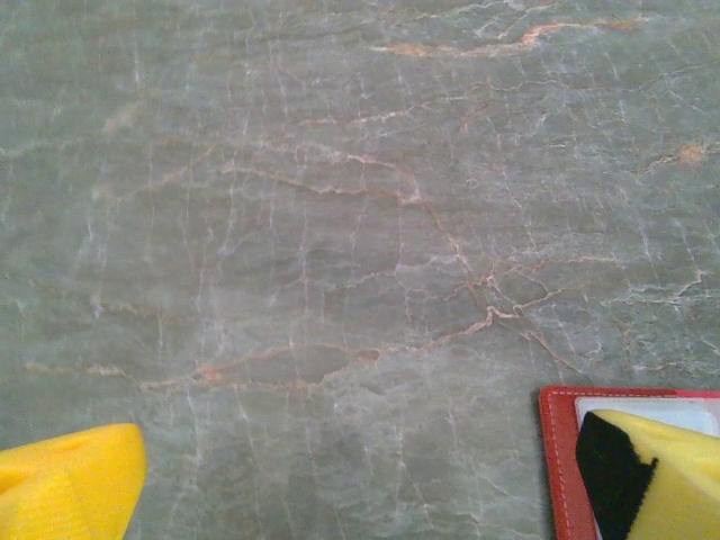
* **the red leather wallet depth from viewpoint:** 178 mm
